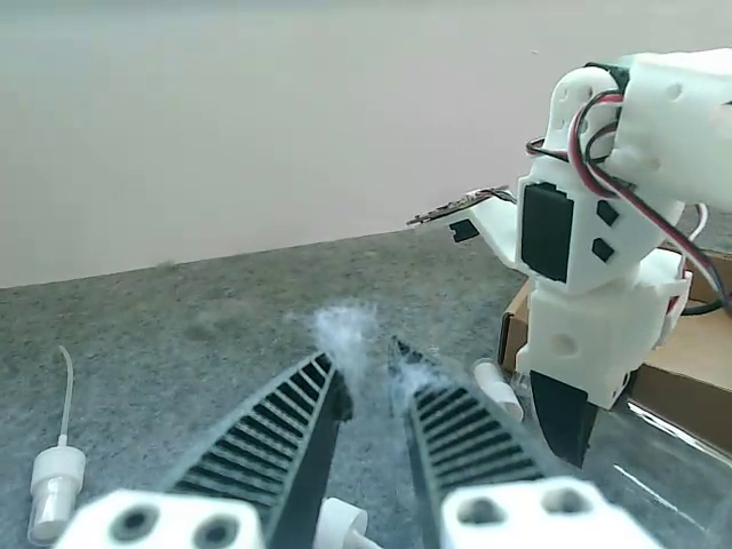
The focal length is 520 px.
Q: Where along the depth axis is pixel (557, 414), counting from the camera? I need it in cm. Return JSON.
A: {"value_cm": 21.1}
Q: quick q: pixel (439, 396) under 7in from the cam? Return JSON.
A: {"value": true}
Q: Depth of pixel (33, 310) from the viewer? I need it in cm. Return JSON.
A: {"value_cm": 40.5}
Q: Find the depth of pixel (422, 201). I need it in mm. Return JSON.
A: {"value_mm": 504}
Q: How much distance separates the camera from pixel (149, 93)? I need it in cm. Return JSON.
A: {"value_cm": 40.1}
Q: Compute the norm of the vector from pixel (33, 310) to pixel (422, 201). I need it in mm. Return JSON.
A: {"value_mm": 345}
